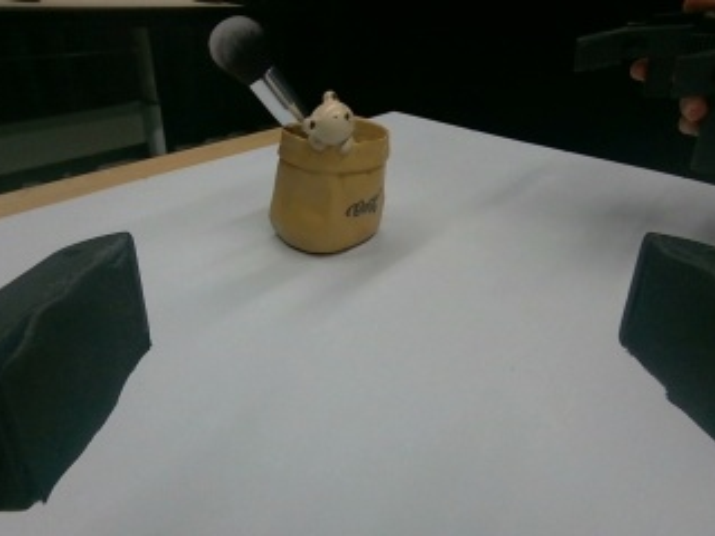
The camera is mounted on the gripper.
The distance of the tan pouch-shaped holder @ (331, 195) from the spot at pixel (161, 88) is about 199.1 centimeters.
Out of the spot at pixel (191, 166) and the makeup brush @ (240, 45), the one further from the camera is the spot at pixel (191, 166).
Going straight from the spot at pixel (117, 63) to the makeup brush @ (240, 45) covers 189.0 centimeters.
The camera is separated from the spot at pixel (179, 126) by 213.1 centimeters.
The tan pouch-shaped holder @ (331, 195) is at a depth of 31.8 centimeters.
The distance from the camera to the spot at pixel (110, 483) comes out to 18.1 centimeters.
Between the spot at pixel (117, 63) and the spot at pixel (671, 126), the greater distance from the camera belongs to the spot at pixel (117, 63).
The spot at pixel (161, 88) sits 200.1 centimeters from the camera.
